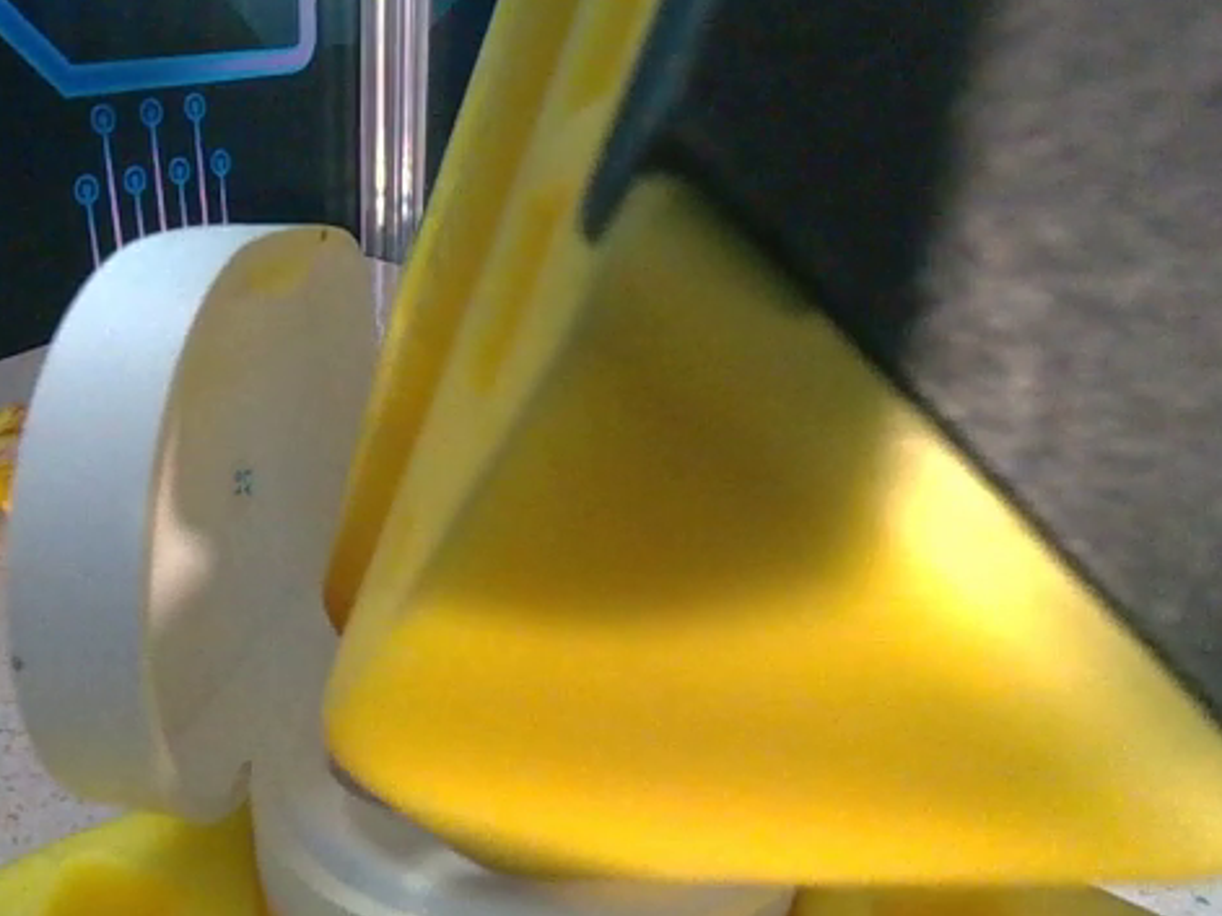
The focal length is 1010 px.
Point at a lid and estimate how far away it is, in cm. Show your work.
Position in the image: (208, 367)
Edge pixels: (140, 805), (221, 227)
Apparent size = sqrt((221 - 140)**2 + (805 - 227)**2) = 584 px
Real size ~ 3.5 cm
Distance from the camera = focal length * real size / apparent size = 1010 * 3.5 / 584 = 6.1 cm
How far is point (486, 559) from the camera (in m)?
0.037
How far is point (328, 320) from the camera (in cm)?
8.3
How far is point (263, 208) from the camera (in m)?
0.740
